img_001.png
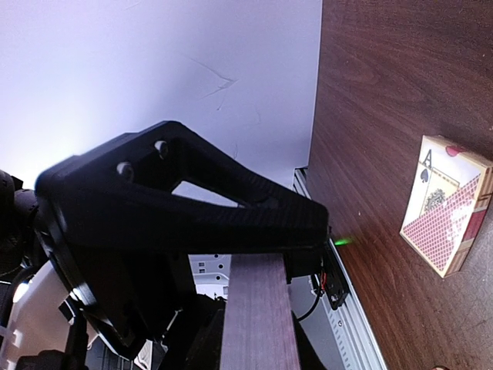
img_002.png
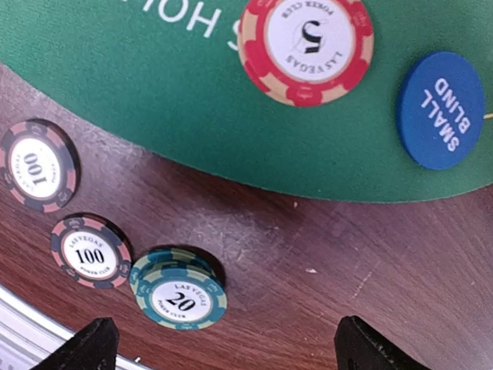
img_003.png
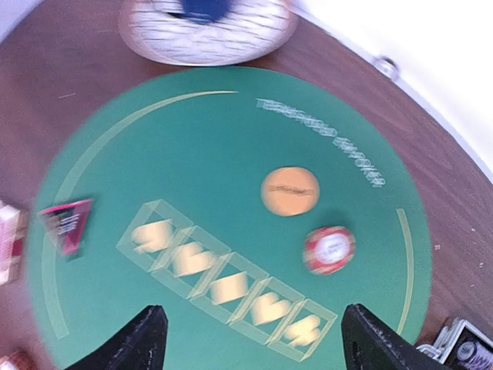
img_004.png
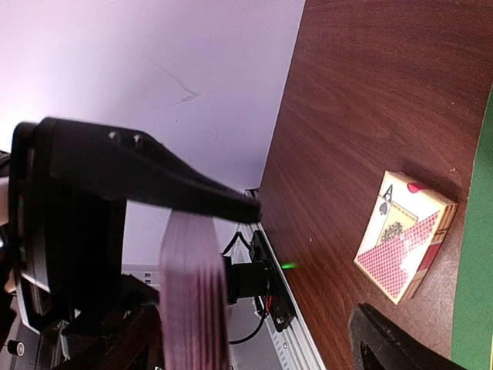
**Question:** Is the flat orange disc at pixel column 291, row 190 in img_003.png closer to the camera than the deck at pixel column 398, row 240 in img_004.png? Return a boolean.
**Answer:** false

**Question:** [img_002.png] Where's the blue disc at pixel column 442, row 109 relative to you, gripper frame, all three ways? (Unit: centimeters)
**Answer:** 8.3 centimeters to the right, then 7.6 centimeters up, then 3.1 centimeters forward

